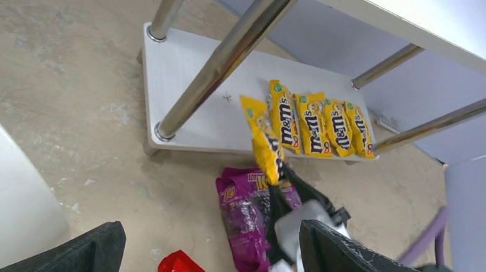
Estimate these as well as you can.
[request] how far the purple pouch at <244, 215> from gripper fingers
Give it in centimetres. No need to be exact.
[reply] 32 centimetres
